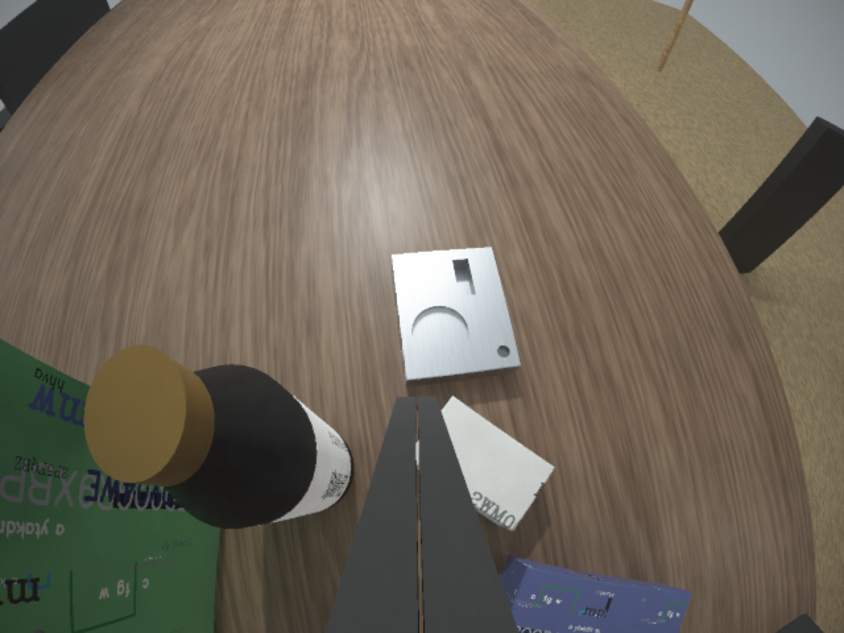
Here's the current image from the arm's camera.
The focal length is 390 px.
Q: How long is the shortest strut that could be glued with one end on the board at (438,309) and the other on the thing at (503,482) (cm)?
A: 1.5
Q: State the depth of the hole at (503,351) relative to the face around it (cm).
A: 0.6
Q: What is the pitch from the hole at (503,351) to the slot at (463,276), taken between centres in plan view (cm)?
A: 5.6
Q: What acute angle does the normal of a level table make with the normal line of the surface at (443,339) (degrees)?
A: 0
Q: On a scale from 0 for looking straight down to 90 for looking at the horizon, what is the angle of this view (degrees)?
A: 25
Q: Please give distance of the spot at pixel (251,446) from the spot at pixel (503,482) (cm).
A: 13.8
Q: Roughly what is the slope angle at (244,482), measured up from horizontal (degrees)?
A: 66
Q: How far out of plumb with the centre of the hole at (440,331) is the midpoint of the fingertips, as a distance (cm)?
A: 6.5
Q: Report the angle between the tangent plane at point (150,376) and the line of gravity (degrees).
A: 90
